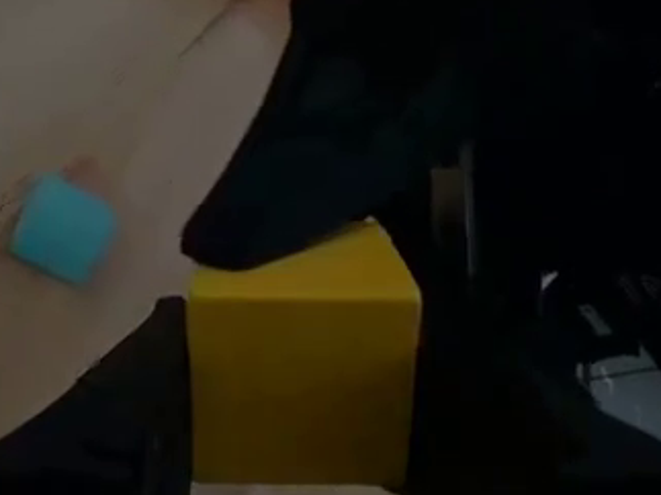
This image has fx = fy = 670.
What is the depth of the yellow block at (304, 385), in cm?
8.8
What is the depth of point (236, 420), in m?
0.084
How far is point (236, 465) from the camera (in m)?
0.086
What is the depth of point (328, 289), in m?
0.082
